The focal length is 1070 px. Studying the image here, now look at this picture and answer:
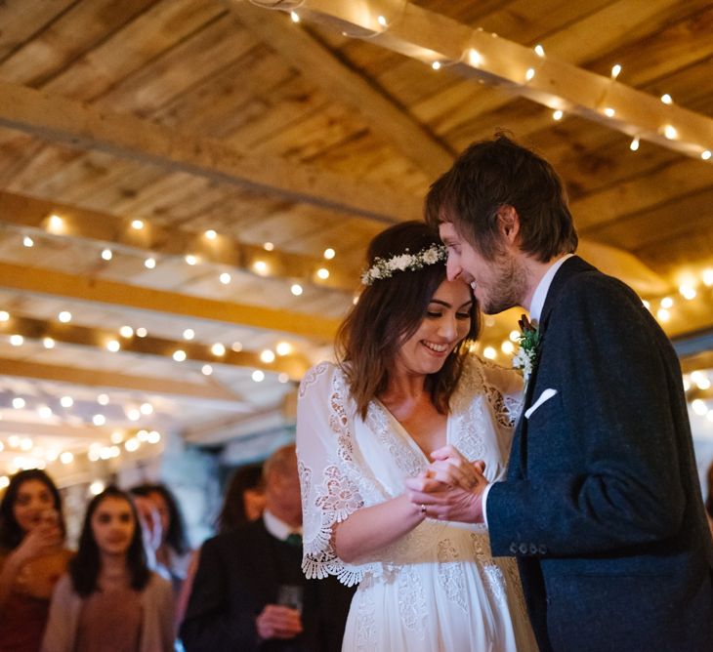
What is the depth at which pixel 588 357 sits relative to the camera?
1711 mm

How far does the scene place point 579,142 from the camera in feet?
16.8

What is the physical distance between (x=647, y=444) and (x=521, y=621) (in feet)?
2.66

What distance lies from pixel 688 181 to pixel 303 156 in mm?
1956

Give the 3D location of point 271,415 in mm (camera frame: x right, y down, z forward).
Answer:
(-717, 750, 8977)

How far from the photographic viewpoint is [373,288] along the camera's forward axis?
8.69ft

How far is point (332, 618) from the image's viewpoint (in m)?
3.83

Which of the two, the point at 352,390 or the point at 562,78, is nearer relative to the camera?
the point at 352,390

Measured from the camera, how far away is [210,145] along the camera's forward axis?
4.52 m

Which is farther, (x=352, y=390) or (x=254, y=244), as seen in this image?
(x=254, y=244)

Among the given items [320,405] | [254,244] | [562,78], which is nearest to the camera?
[320,405]

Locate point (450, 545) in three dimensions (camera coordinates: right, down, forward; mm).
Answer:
(205, 476, 2322)

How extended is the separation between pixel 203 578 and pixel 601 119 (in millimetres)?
2280

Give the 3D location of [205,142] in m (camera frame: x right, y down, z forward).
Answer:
(-0.64, -0.78, 4.51)

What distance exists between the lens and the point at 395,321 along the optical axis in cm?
256

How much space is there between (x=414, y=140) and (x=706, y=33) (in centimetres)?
154

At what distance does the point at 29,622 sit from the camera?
4.41 metres

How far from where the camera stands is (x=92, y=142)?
13.6 ft

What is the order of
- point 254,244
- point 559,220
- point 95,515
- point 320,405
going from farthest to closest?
point 254,244, point 95,515, point 320,405, point 559,220

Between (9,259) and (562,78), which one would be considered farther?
(9,259)

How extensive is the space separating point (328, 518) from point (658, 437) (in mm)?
886

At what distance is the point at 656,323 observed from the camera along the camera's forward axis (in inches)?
71.5

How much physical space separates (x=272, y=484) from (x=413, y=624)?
6.35ft
